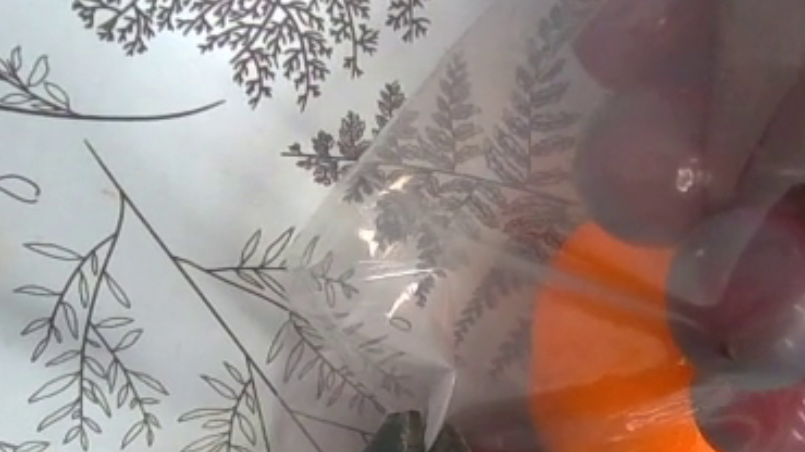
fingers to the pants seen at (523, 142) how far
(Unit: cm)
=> I can't find the pants in this picture.
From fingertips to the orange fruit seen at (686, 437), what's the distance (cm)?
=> It's 4.5 cm.
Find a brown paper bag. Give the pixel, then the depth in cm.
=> I can't tell, because I don't see any brown paper bag.
